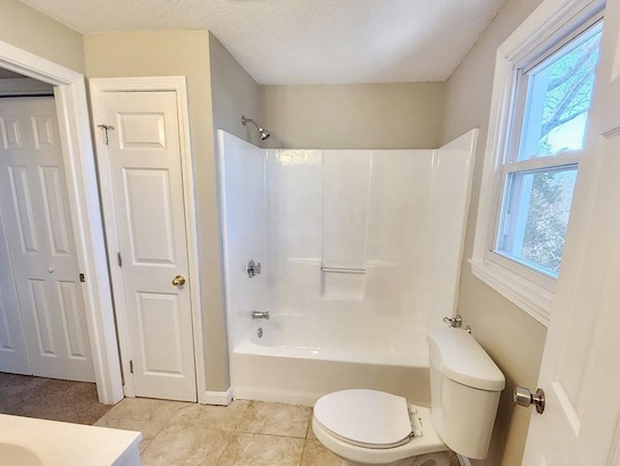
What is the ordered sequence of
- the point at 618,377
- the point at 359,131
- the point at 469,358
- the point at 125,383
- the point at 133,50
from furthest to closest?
the point at 359,131 → the point at 125,383 → the point at 133,50 → the point at 469,358 → the point at 618,377

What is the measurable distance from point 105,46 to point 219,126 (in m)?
0.73

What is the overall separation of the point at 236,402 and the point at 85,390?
3.59ft

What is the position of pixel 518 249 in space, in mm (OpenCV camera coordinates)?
(932, 76, 1307)

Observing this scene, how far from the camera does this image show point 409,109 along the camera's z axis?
7.95 feet

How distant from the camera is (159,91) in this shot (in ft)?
5.64

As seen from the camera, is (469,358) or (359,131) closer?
(469,358)

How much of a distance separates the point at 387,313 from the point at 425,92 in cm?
181

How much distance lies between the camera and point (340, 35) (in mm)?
1675

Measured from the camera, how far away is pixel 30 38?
147 centimetres

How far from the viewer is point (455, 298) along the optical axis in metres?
1.79

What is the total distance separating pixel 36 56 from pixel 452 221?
2388 millimetres

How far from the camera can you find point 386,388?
1.84 metres

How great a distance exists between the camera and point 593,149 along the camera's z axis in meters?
0.57

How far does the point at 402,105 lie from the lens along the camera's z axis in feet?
7.95

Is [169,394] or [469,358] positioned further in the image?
[169,394]

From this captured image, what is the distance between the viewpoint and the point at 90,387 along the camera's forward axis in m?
2.13

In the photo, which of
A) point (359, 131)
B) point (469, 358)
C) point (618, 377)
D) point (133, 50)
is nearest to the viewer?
point (618, 377)

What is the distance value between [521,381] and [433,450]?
1.58ft

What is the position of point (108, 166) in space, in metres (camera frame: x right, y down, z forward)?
(-1.18, -0.39, 1.79)

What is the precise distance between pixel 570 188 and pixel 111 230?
2.26 metres

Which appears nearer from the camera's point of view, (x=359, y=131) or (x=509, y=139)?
(x=509, y=139)

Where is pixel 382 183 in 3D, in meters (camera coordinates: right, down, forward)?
(0.59, -0.39, 2.42)
